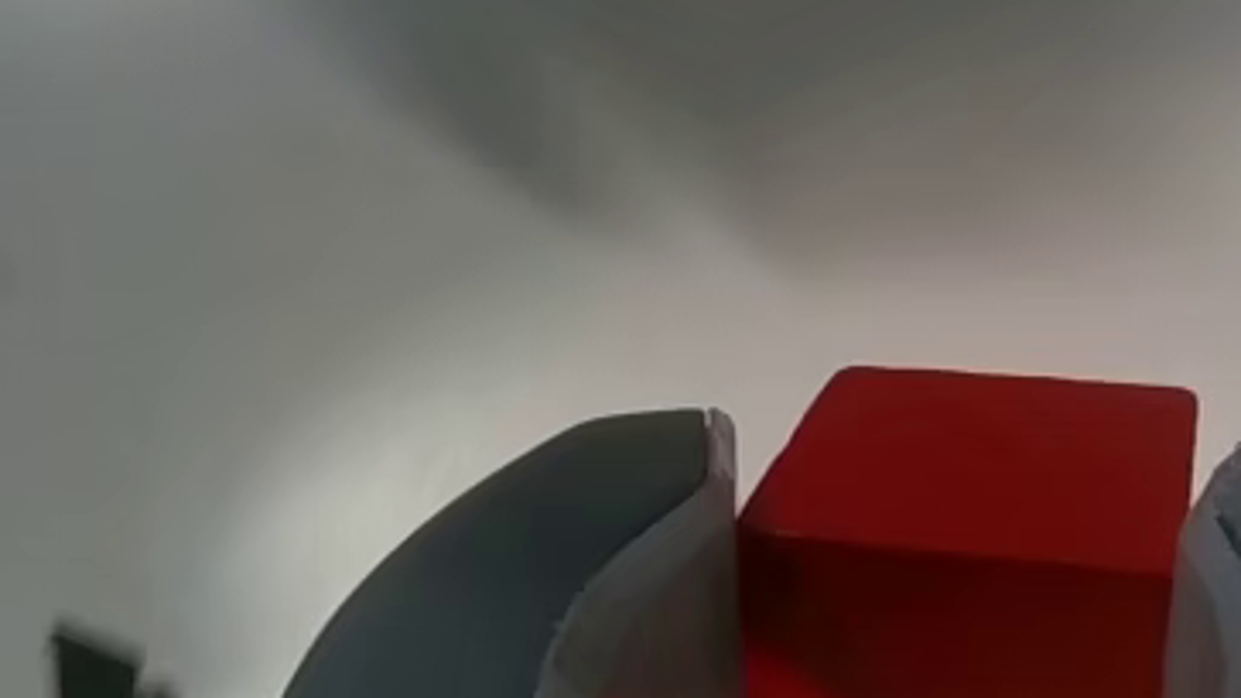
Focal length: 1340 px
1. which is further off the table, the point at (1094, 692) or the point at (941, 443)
the point at (1094, 692)
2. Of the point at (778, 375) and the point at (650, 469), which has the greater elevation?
the point at (650, 469)
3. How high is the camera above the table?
approximately 18.5 cm
